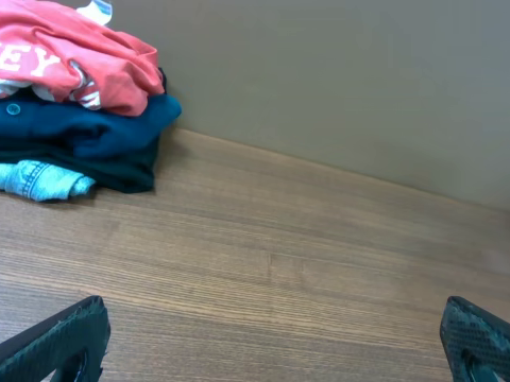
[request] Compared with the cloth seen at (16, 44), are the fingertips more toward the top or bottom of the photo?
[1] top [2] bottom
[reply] 2
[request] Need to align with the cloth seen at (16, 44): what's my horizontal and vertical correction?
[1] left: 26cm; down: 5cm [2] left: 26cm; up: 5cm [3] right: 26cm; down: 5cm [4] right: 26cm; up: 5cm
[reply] 2
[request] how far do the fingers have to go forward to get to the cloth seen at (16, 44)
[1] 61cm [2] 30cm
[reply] 2
